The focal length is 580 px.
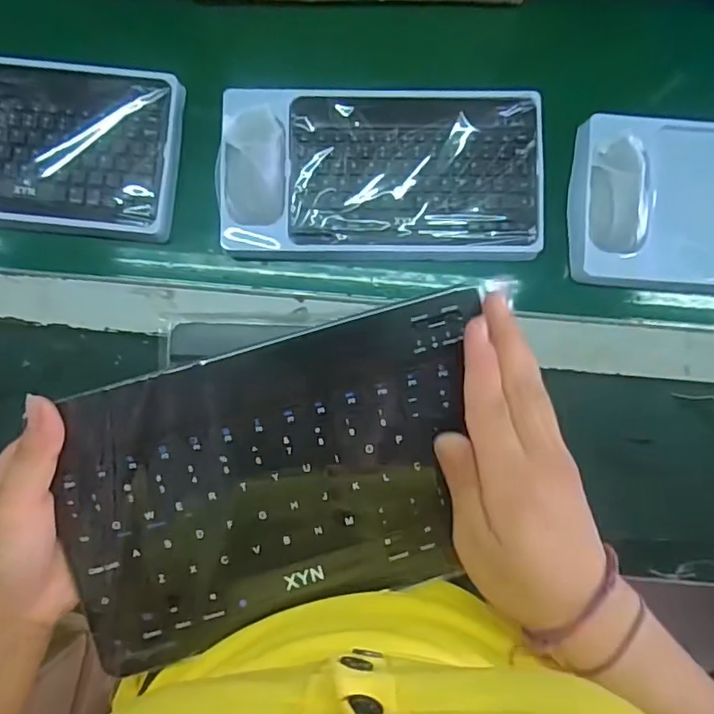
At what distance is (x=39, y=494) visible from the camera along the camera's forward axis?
11.03 inches

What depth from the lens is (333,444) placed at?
300mm

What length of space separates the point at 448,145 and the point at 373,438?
38.7 centimetres

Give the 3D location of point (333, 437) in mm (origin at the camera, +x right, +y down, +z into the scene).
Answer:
(-12, 42, 300)

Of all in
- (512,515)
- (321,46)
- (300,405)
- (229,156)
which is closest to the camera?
(512,515)

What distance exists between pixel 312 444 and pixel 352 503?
0.038 meters

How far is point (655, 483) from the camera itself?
1.929ft

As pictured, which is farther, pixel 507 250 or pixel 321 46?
pixel 321 46

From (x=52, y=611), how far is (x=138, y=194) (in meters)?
0.414

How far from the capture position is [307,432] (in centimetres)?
29.9

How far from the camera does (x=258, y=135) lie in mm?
576

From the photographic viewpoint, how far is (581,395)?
59.4 centimetres

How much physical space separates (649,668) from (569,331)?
1.233 feet

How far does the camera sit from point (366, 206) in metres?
0.576

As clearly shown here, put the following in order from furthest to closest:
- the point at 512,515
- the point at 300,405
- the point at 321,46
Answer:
1. the point at 321,46
2. the point at 300,405
3. the point at 512,515

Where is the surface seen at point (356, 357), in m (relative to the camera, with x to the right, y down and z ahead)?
(0.000, 0.000, 0.299)

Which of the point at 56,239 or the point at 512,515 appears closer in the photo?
the point at 512,515

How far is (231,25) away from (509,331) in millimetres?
527

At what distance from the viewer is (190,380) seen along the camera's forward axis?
293 mm

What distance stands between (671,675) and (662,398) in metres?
0.390

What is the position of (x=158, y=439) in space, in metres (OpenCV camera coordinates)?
(-0.102, 0.042, 0.296)

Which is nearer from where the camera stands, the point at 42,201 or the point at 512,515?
the point at 512,515

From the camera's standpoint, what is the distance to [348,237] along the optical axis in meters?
0.579
